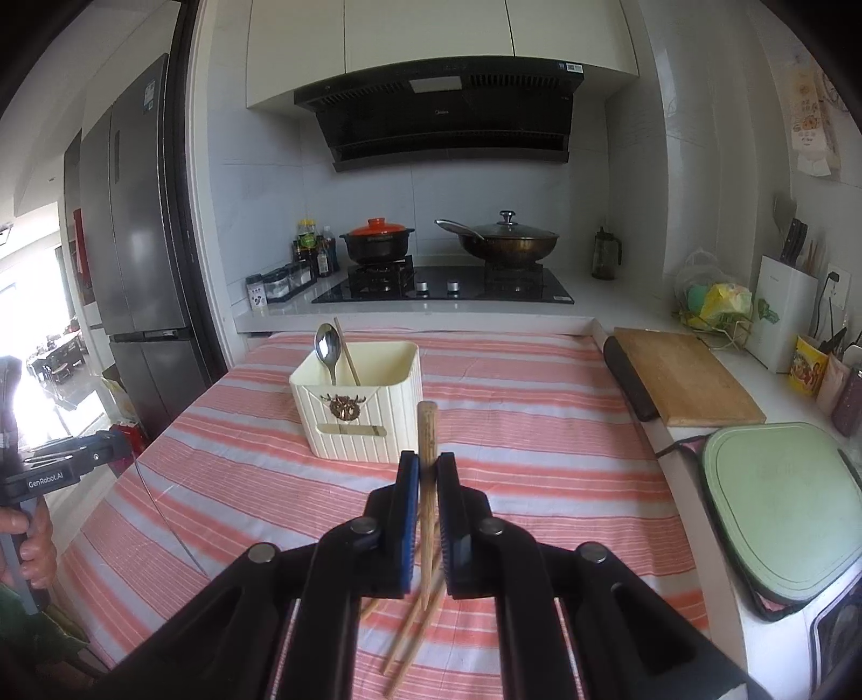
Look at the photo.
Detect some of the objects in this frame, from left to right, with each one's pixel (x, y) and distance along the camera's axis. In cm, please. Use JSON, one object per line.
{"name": "silver spoon", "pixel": [327, 341], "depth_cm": 48.6}
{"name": "black pot", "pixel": [366, 249], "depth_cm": 98.7}
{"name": "white storage box", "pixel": [374, 421], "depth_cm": 40.5}
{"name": "black gas stove", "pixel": [400, 280], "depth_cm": 102.4}
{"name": "black range hood", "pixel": [493, 106], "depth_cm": 81.5}
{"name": "black wok with lid", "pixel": [508, 243], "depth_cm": 84.3}
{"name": "black pot", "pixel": [515, 253], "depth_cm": 86.9}
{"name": "glass kettle", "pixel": [607, 256], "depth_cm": 102.3}
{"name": "wooden cutting board", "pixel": [687, 385], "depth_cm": 40.2}

